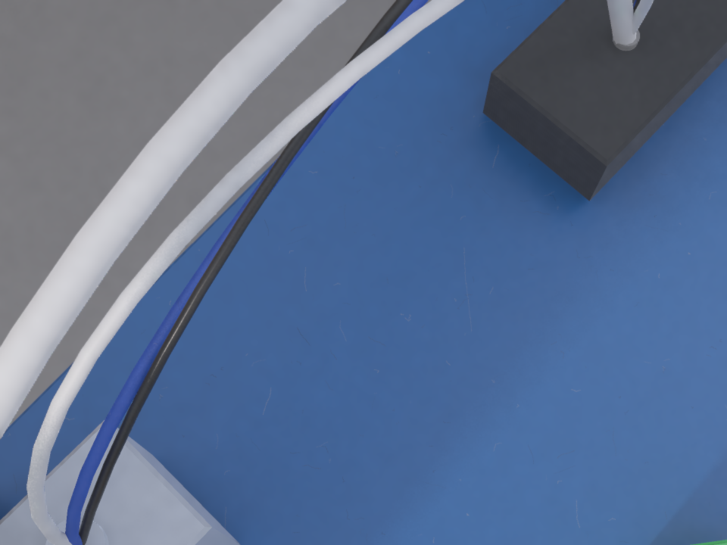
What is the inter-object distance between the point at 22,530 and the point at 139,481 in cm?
5.1

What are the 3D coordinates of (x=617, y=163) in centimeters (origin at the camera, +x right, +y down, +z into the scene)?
(13.5, -5.8, 57.0)

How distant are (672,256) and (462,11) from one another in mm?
189

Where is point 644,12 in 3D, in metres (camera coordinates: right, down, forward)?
(0.140, -0.130, 0.534)

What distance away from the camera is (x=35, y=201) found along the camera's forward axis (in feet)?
4.88

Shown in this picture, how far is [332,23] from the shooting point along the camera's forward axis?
5.154ft

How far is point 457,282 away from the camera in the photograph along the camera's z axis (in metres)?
0.58

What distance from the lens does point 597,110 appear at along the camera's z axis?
1.820 feet

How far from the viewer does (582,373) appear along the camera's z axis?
0.56 metres

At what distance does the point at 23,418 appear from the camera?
0.56 metres

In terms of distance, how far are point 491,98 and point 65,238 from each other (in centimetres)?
100.3

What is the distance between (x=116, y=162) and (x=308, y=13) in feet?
4.10

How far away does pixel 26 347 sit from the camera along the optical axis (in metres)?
0.27

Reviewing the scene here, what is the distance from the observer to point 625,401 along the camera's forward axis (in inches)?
21.96

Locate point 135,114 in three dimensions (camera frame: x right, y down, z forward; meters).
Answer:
(-0.326, -0.225, 1.527)

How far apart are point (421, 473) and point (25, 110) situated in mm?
1159

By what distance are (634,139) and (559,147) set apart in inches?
1.55

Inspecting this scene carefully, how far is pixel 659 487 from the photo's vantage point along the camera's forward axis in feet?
1.78

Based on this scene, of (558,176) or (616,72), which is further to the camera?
(558,176)
